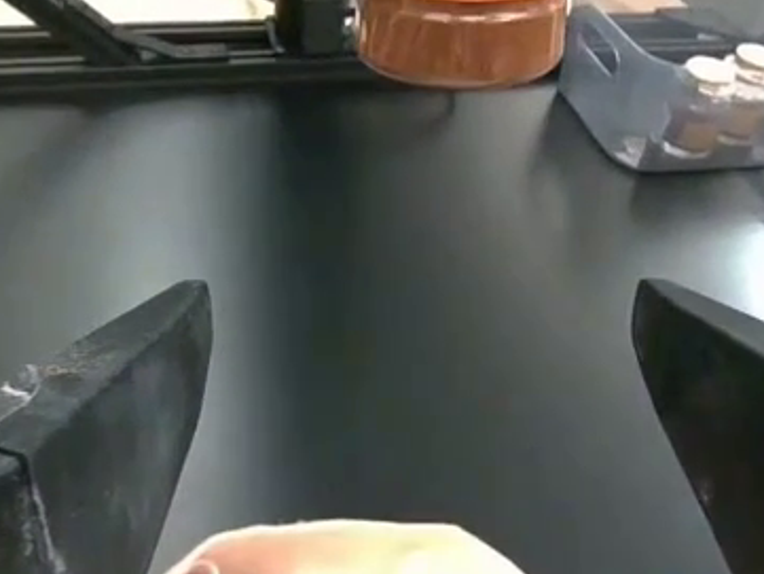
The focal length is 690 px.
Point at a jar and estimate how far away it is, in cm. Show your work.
Location: (699, 106)
Edge pixels: (683, 158), (713, 57)
Apparent size = sqrt((713 - 683)^2 + (158 - 57)^2) = 105 px
Physical size ≈ 6.7 cm
Distance = focal length * physical size / apparent size = 690 * 6.7 / 105 = 44.0 cm
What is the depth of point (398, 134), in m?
0.46
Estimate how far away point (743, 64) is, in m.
0.45
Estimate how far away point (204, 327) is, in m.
0.10
